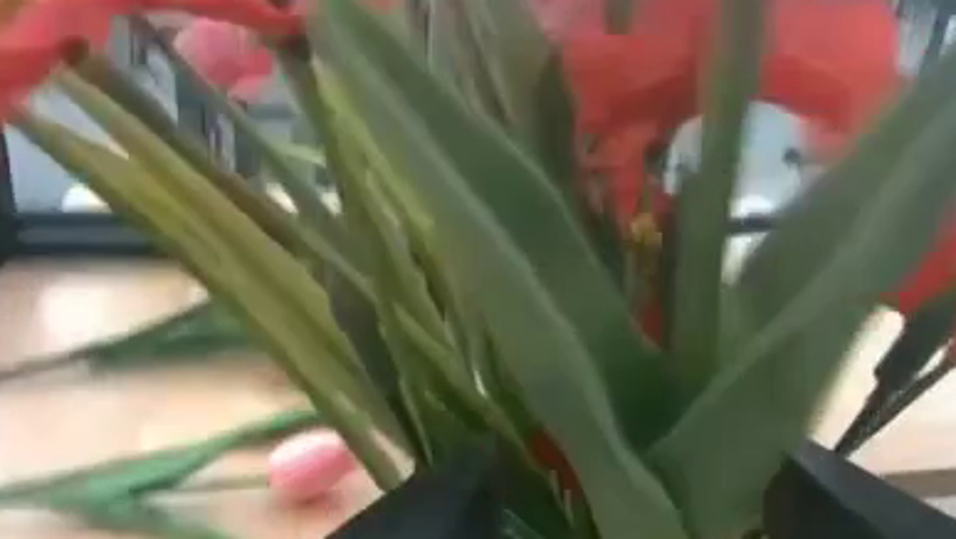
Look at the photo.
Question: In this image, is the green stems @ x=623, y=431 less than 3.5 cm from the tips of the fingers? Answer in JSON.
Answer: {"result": true}

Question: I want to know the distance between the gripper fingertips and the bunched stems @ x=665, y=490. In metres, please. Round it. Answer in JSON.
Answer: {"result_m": 0.01}

